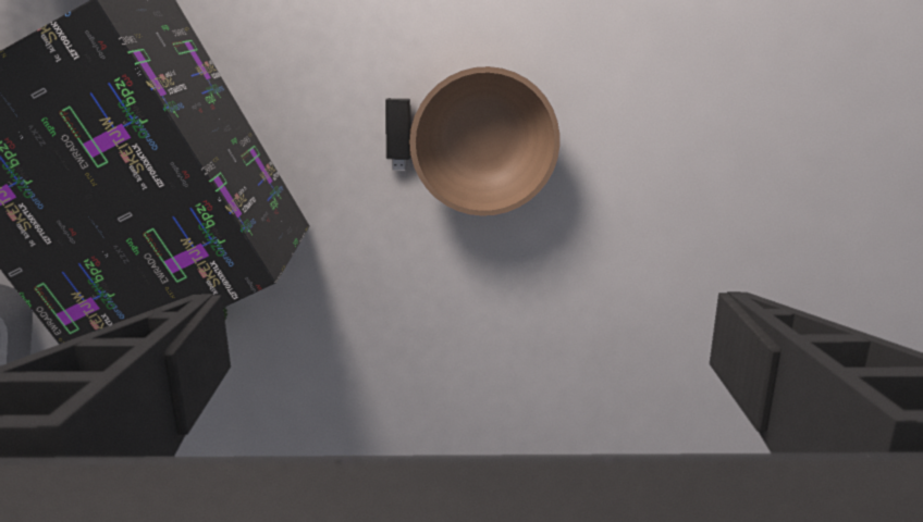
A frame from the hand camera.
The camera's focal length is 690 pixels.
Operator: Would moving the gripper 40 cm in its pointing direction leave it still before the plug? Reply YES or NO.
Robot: NO
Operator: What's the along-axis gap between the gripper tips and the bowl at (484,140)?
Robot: about 25.5 cm
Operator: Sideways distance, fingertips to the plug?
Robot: left by 3.6 cm
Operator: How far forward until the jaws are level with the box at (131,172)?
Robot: about 16.7 cm
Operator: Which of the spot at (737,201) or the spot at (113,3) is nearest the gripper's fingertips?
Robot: the spot at (113,3)
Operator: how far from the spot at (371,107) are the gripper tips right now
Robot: about 26.3 cm
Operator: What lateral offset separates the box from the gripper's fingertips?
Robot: left by 14.9 cm
